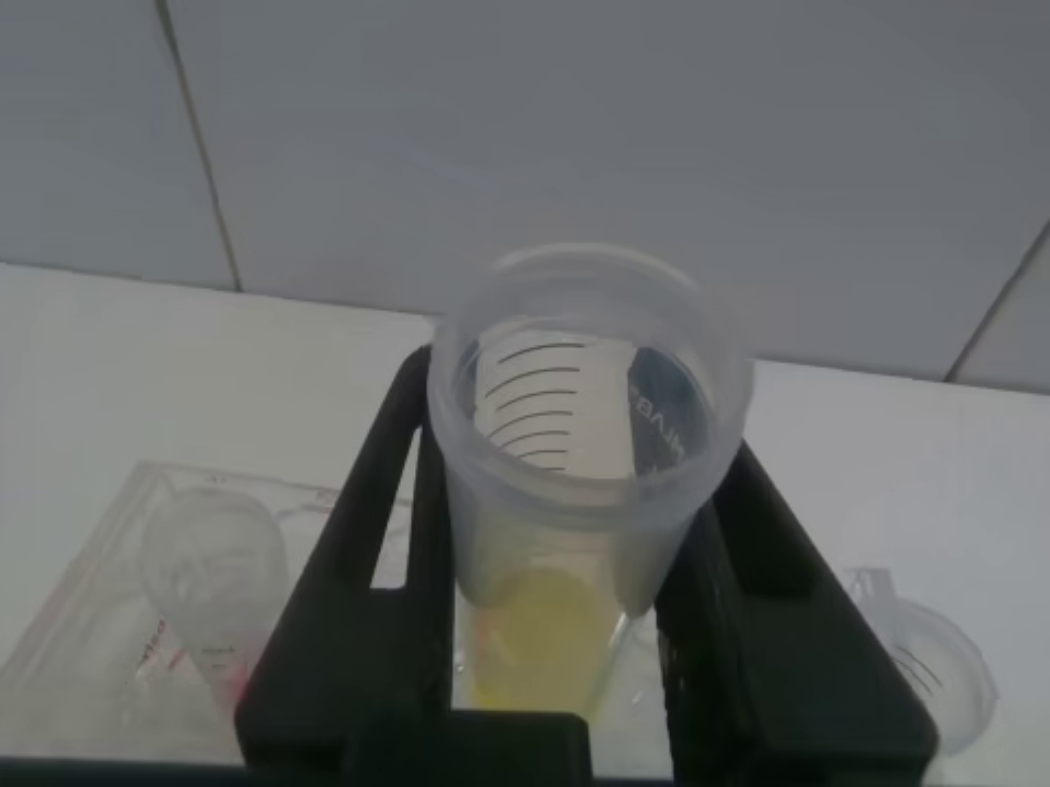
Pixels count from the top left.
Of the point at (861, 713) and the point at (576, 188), the point at (576, 188) is lower.
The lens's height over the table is 26.0 centimeters.
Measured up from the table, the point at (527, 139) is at 11.2 centimeters.
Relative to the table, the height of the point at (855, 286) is 5.2 centimeters.
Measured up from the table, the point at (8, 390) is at 0.0 centimeters.
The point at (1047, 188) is 11.1 centimeters above the table.
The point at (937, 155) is 12.1 centimeters above the table.
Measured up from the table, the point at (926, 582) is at 0.0 centimeters.
